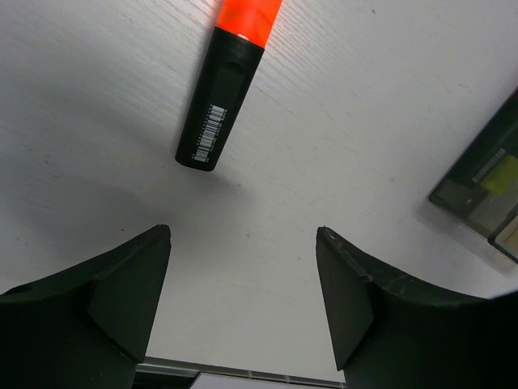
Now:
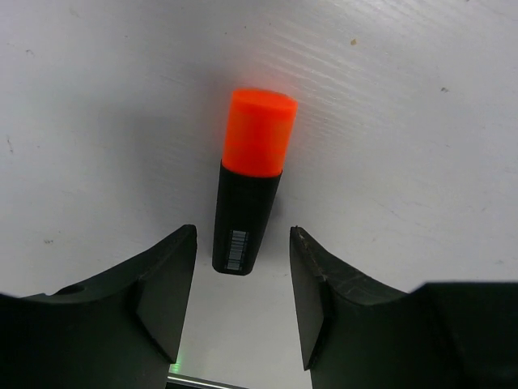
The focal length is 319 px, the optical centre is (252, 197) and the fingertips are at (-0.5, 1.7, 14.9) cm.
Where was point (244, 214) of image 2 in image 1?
[227, 85]
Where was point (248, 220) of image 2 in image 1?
[229, 94]
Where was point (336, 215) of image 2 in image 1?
[289, 116]
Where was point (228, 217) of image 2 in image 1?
[210, 88]
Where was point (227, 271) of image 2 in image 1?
[192, 162]
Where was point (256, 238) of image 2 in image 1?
[230, 121]
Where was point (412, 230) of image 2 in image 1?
[342, 140]
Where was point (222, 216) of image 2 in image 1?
[204, 89]
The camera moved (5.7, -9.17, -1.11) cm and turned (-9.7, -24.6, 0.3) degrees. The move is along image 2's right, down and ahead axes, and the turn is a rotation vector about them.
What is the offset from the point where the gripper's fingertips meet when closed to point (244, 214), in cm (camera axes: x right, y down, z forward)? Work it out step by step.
Match in image 1: (227, 85)
Lens distortion: small
Corrected for the turn = (227, 85) rotated by (9.7, 24.6, -0.3) degrees = (372, 9)
Disparity in y = 9 - 214 = -205 px
Pixels from centre = 9 - 197 = -188 px
Depth = (focal length * move down - pixels from centre * move ahead) / disparity = (319 * (-9.17) - (-188) * (-1.11)) / (-205) = (-2925.23 - 208.68) / (-205) = -3133.91 / (-205) = 15.3 cm
Right of the camera = (x - centre x) * depth / focal length = (244 - 252) * 15.3 / 319 = -0.4 cm
Down from the camera = (y - centre y) * depth / focal length = (214 - 197) * 15.3 / 319 = 0.8 cm
From the fingertips = (right, down, depth) - fingertips = (-0.4, 0.8, 15.3) - (-0.5, 1.7, 14.9) = (0.1, -0.9, 0.4) cm
If I closed now, would that point be between the fingertips? maybe
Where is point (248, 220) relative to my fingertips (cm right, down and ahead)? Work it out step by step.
Match in image 1: (229, 94)
Lens distortion: small
Corrected for the turn = (229, 94) rotated by (9.7, 24.6, -0.3) degrees = (374, 20)
Disparity in y = 20 - 220 = -200 px
Pixels from centre = 20 - 197 = -177 px
Depth = (focal length * move down - pixels from centre * move ahead) / disparity = (319 * (-9.17) - (-177) * (-1.11)) / (-200) = (-2925.23 - 196.47) / (-200) = -3121.7 / (-200) = 15.6 cm
Right of the camera = (x - centre x) * depth / focal length = (248 - 252) * 15.6 / 319 = -0.2 cm
Down from the camera = (y - centre y) * depth / focal length = (220 - 197) * 15.6 / 319 = 1.1 cm
From the fingertips = (right, down, depth) - fingertips = (-0.2, 1.1, 15.6) - (-0.5, 1.7, 14.9) = (0.3, -0.6, 0.7) cm
If I closed now, would that point be between the fingertips? maybe
